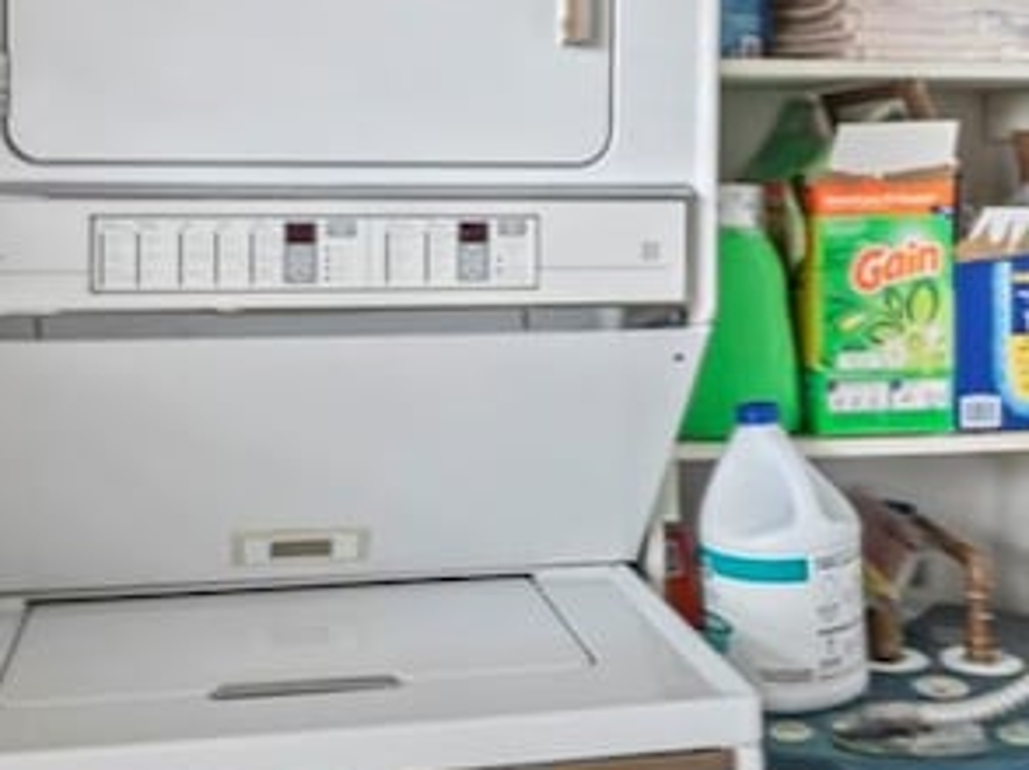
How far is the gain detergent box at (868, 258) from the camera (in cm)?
211.3
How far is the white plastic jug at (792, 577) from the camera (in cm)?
190.5
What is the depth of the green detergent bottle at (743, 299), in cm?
211.9
